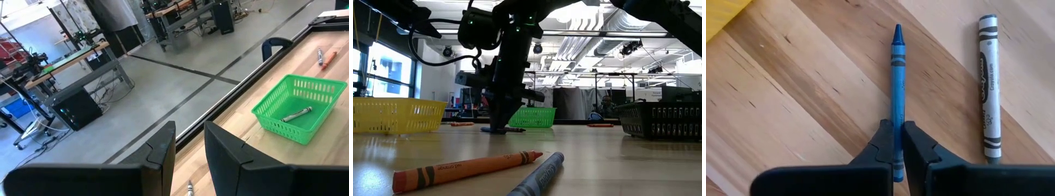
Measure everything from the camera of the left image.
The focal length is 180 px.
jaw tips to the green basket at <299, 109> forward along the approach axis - 10.5 in
